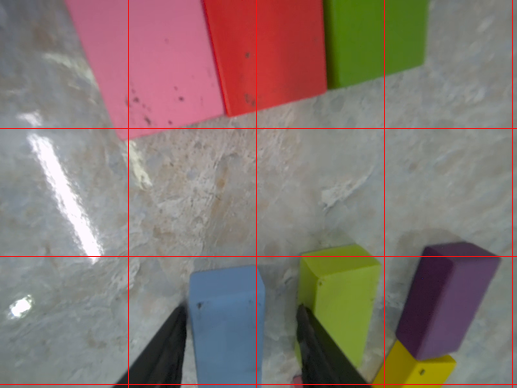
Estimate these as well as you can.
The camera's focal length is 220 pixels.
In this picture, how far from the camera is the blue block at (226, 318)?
7.8cm
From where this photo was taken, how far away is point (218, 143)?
7.4cm
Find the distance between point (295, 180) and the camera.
8.6cm
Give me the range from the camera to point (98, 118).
6.2cm
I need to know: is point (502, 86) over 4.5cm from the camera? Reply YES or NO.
YES
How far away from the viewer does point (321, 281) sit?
8.4cm
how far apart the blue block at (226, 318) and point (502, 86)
14.0cm
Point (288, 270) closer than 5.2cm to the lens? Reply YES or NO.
NO
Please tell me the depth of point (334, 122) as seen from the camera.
8.2cm
